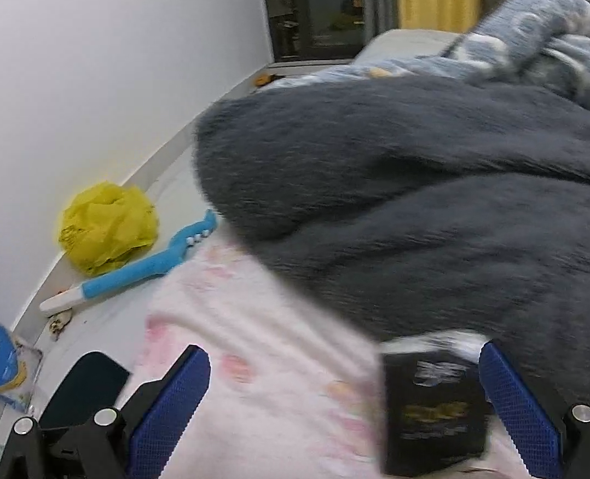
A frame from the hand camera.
1. How far does point <334, 151> sit from point <349, 24>? Report lengths in cm.
221.8 centimeters
2. Give me the depth of point <155, 109>. Report lengths in cm.
127.0 centimeters
3. Depth to point <563, 100>, please. Report lengths in cm.
23.9 centimeters
4. Between point <352, 260> and point <349, 24>, which is at greater depth?
point <349, 24>
5. Any idea how far point <278, 460> is from point <436, 33>? Report lengths in cm.
113.5 centimeters
6. Point <155, 109> from point <563, 100>, distance? Report lengths in cm.
140.8 centimeters
7. Compare the depth of point <436, 33> and point <278, 460>. Which is farther?
point <436, 33>
